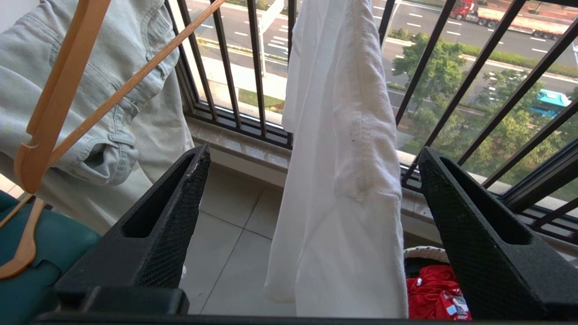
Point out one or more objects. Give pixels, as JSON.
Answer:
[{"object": "garment", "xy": [343, 180]}, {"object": "teal seat", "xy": [40, 253]}, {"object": "wooden hanger", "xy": [58, 99]}]

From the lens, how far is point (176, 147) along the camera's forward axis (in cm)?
67.8
